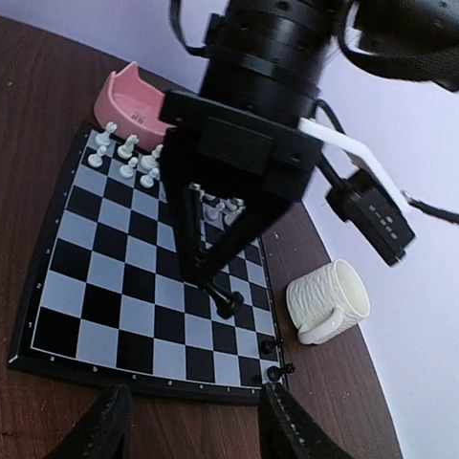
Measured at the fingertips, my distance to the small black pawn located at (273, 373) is 9.7 inches.
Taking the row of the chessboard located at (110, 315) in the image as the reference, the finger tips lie below it.
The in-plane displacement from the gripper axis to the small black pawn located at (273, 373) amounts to 3.3 inches to the right and 6.8 inches down.
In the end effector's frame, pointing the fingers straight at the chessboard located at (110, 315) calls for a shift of 2.5 inches to the left and 2.9 inches down.
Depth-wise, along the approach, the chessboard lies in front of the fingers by 5.2 inches.
